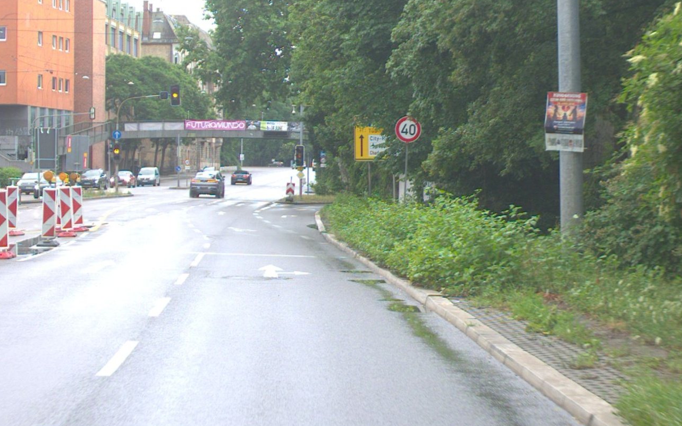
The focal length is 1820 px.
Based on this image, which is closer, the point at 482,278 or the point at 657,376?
the point at 657,376

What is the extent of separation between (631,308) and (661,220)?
5.57 meters

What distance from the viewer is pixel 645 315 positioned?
62.6 ft

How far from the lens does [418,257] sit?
2704 cm

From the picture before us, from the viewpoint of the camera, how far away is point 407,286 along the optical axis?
26744 mm

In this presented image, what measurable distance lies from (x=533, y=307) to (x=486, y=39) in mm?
11481

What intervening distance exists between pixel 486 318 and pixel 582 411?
7223 mm

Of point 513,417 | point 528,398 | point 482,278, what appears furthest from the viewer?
point 482,278

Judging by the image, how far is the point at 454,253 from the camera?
23.5 meters

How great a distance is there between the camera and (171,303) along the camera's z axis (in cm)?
2173

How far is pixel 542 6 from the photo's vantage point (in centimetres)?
3616

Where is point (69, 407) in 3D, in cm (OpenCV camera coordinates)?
(-179, 128, 1204)

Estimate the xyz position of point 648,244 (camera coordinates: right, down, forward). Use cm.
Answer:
(407, 41, 2407)

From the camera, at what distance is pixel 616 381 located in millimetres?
13316

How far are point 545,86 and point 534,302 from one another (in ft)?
37.5

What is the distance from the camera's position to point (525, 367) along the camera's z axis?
14867 millimetres

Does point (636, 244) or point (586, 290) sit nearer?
point (586, 290)

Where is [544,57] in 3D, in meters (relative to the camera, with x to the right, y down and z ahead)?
(3.62, -2.75, 32.42)

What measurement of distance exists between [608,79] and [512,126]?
1.89 metres

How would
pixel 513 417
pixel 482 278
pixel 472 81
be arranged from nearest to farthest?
1. pixel 513 417
2. pixel 482 278
3. pixel 472 81

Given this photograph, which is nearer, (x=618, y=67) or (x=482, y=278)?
(x=482, y=278)

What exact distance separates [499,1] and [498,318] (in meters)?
11.3

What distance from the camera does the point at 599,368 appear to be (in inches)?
556
